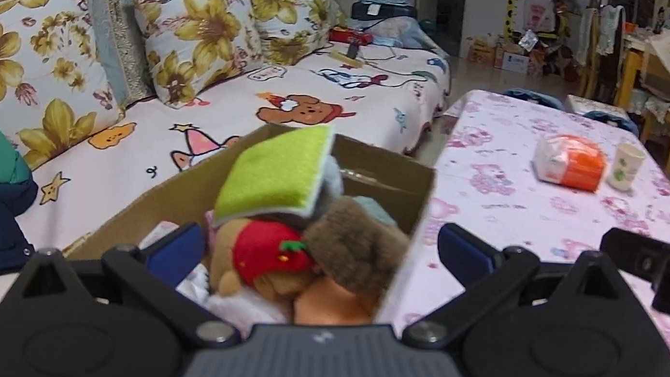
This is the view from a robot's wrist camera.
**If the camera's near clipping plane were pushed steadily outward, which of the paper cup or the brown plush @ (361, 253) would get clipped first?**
the brown plush

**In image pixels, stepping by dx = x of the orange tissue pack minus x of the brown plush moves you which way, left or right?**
right

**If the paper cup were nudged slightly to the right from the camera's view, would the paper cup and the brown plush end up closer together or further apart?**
further apart

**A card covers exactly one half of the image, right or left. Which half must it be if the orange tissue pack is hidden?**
right

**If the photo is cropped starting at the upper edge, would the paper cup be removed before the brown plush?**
yes

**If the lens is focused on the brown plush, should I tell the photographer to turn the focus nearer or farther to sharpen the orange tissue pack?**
farther

